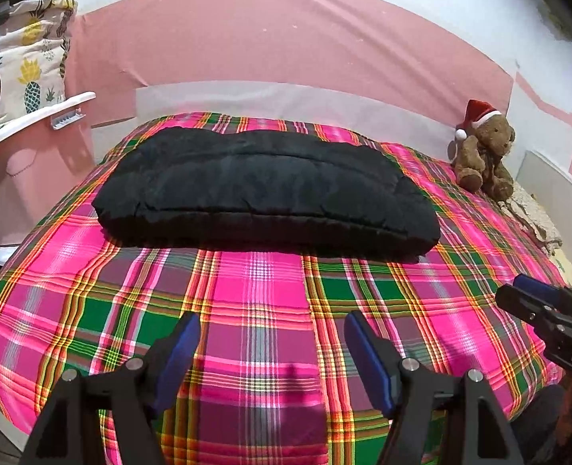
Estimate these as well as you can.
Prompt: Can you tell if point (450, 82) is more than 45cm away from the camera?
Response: yep

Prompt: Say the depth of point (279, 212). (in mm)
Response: The depth is 270mm.

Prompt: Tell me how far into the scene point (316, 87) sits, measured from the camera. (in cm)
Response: Estimated at 80.0cm.

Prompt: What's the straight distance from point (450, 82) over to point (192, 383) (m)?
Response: About 1.258m.

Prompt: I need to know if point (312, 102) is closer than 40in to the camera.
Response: yep

